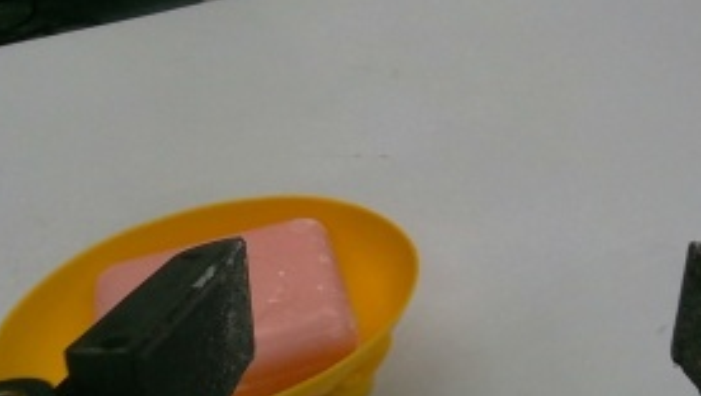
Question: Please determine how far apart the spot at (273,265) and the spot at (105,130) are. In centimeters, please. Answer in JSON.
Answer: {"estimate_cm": 17.4}

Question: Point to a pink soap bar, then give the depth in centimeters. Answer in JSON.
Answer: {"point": [285, 298], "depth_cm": 17.1}

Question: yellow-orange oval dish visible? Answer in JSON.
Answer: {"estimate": true}

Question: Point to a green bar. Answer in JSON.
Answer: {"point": null}

